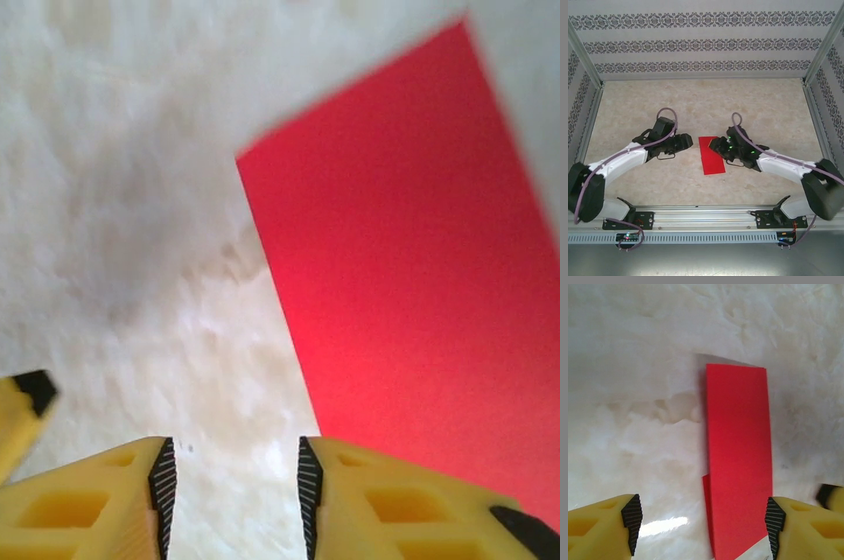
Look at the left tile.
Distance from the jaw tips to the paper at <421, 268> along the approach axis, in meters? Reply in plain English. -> Moving straight along its axis, the tool tip reaches the level of the paper at <421, 268> after 0.073 m.
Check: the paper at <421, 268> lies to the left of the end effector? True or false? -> false
